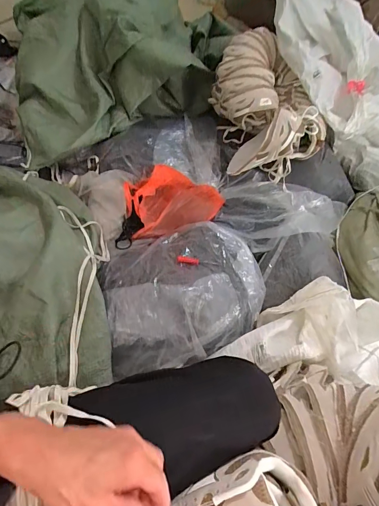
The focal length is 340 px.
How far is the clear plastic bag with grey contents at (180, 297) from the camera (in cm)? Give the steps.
Endpoints: (108, 319), (263, 280)
Real span ≈ 36.1 cm
Span in pixels = √((263 - 108)² + (319 - 280)²) = 160 px
Distance from the camera = focal length · real span / span in pixels = 340 · 36.1 / 160 = 76.7 cm
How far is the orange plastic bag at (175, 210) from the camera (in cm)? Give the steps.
Endpoints: (116, 240), (224, 203)
Real span ≈ 30.5 cm
Span in pixels = √((224 - 116)² + (240 - 203)²) = 114 px
Distance from the camera = focal length · real span / span in pixels = 340 · 30.5 / 114 = 91.0 cm
